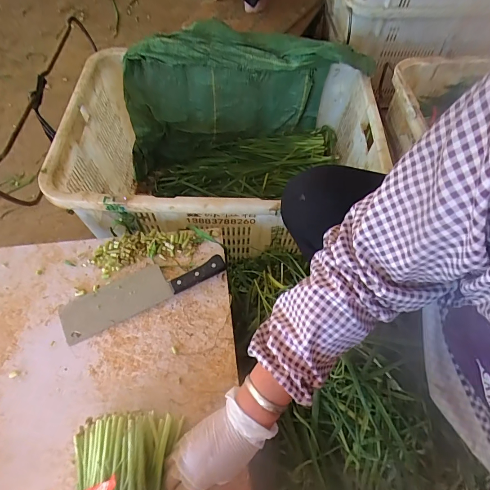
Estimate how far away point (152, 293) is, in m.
0.544
